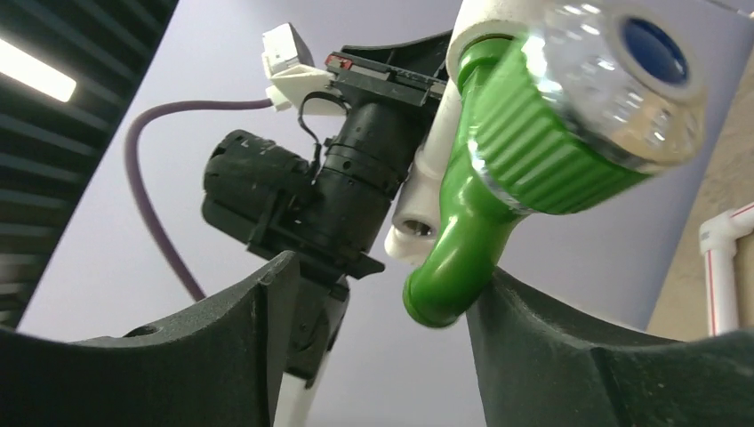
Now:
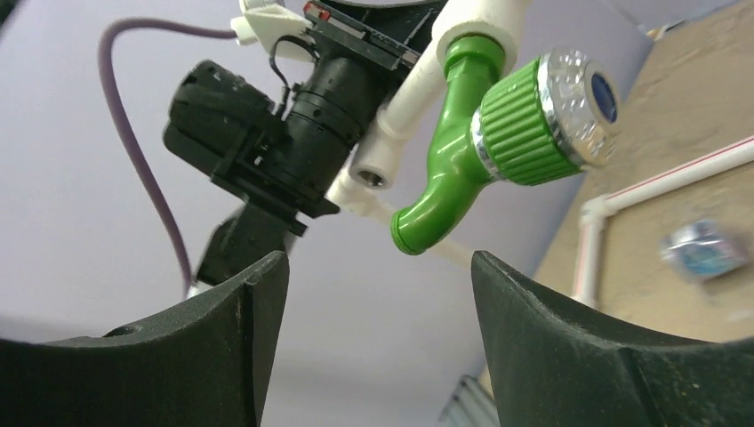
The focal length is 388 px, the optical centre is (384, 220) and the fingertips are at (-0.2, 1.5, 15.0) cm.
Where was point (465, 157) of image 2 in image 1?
[473, 189]
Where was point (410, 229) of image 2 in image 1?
[421, 293]
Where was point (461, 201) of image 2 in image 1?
[484, 249]
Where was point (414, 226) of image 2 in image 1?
[425, 289]
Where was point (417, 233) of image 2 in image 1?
[431, 298]
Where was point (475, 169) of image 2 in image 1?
[489, 203]
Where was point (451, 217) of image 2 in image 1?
[475, 272]
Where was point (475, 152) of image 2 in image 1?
[481, 180]
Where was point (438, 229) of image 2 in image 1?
[461, 288]
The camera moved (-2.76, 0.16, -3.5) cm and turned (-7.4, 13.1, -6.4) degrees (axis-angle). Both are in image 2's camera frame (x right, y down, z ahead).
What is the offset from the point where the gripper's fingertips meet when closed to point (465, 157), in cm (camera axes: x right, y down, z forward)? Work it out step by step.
Match in image 1: (473, 189)
Lens distortion: small
With the camera's turn undone = (473, 189) rotated by (7.4, -13.1, 6.4) degrees = (389, 144)
Parallax in x = 389 − 465 = -76 px
Pixels from centre = 389 − 384 = 5 px
Depth = (focal length × move right − pixels from centre × move ahead) / parallax = (388 × (-2.76) − 5 × (-3.5)) / (-76) = (-1070.88 − (-17.5)) / (-76) = -1053.38 / (-76) = 13.9 cm
Right of the camera = (x − centre x) × depth / focal length = (465 − 384) × 13.9 / 388 = 2.9 cm
Down from the camera = (y − centre y) × depth / focal length = (157 − 220) × 13.9 / 388 = -2.3 cm
From the fingertips = (right, down, depth) − fingertips = (2.9, -2.3, 13.9) − (-0.2, 1.5, 15.0) = (3.1, -3.8, -1.1) cm
Between the fingers? no
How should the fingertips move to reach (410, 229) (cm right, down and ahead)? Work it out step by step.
Match in image 1: (421, 293)
Lens distortion: small
With the camera's turn undone = (421, 293) rotated by (7.4, -13.1, 6.4) degrees = (327, 241)
Parallax in x = 327 − 410 = -83 px
Pixels from centre = 327 − 384 = -57 px
Depth = (focal length × move right − pixels from centre × move ahead) / parallax = (388 × (-2.76) − (-57) × (-3.5)) / (-83) = (-1070.88 − 199.5) / (-83) = -1270.38 / (-83) = 15.3 cm
Right of the camera = (x − centre x) × depth / focal length = (410 − 384) × 15.3 / 388 = 1.0 cm
Down from the camera = (y − centre y) × depth / focal length = (229 − 220) × 15.3 / 388 = 0.4 cm
From the fingertips = (right, down, depth) − fingertips = (1.0, 0.4, 15.3) − (-0.2, 1.5, 15.0) = (1.2, -1.1, 0.3) cm
Between the fingers? maybe
